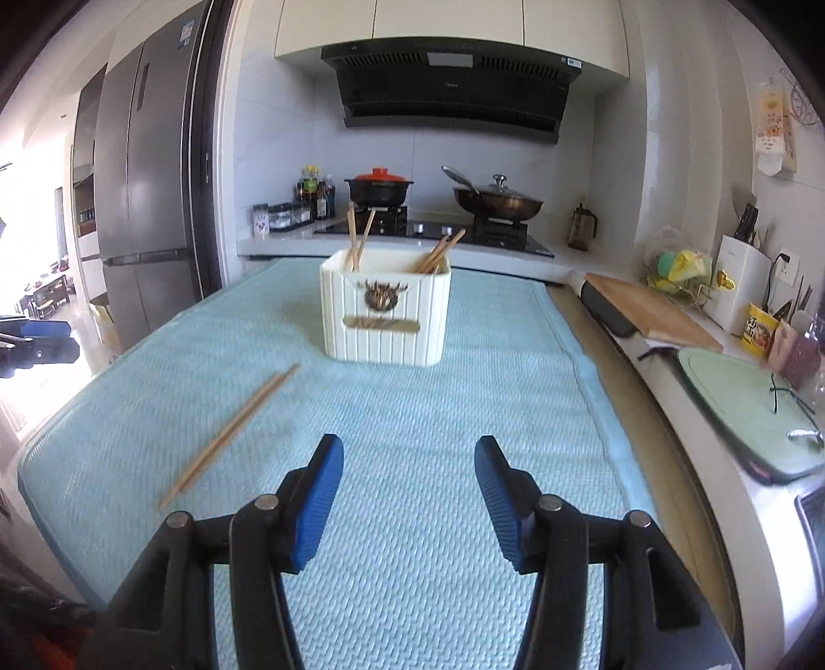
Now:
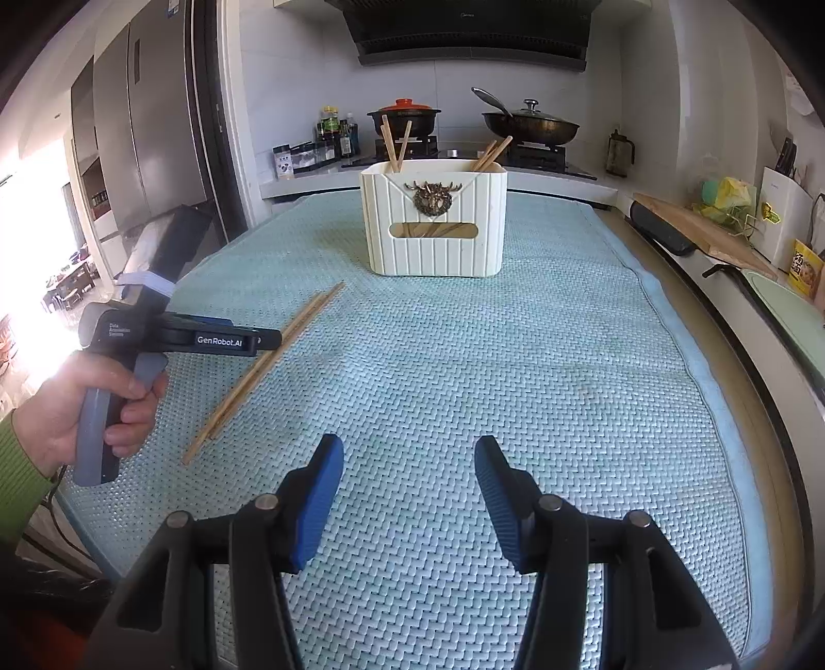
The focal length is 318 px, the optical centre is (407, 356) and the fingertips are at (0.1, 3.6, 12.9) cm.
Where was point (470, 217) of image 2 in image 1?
[413, 315]
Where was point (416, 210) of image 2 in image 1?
[366, 306]
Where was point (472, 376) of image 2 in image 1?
[399, 460]
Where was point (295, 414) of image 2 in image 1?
[251, 482]
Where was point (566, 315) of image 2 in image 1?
[494, 405]
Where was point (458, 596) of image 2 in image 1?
[408, 637]
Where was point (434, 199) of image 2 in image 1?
[382, 298]
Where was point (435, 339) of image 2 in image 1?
[371, 426]
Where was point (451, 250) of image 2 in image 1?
[395, 342]
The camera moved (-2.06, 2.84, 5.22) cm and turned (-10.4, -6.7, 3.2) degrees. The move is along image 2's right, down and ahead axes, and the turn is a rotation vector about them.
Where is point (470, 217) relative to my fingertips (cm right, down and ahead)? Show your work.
Same point in image 1: (413, 315)
Lens distortion: too large to triangulate
Estimated depth ≈ 30.9 cm
Right of the camera ≈ 6.7 cm
Down from the camera ≈ -14.8 cm
From the fingertips = (right, down, depth) − fingertips = (6.7, -14.8, 30.9) − (0.1, 3.6, 12.9) = (6.6, -18.4, 18.0) cm
Between the fingers? no
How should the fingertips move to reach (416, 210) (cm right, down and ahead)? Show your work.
Same point in image 1: (366, 306)
Lens distortion: too large to triangulate
Estimated depth ≈ 31.2 cm
Right of the camera ≈ 1.0 cm
Down from the camera ≈ -15.6 cm
From the fingertips = (right, down, depth) − fingertips = (1.0, -15.6, 31.2) − (0.1, 3.6, 12.9) = (0.9, -19.2, 18.3) cm
Between the fingers? no
